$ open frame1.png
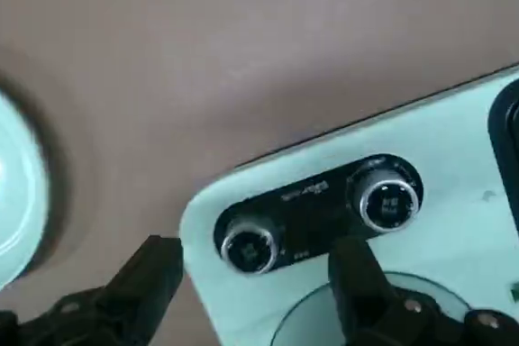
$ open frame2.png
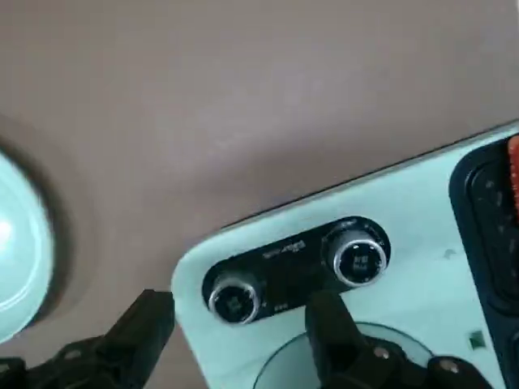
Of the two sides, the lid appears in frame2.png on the left.
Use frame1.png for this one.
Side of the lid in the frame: left.
